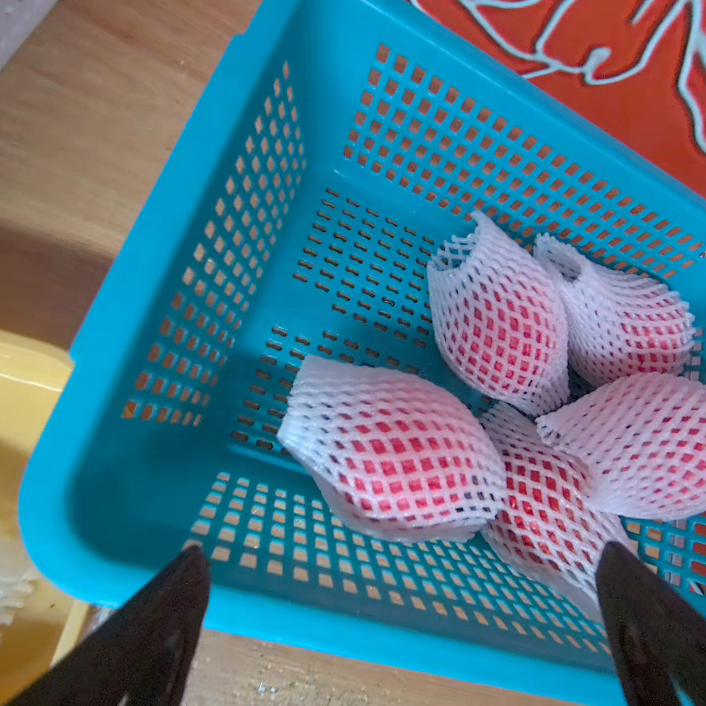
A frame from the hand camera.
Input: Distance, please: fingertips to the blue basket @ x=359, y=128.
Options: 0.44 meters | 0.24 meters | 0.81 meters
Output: 0.24 meters
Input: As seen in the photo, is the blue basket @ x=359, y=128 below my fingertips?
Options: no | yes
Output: no
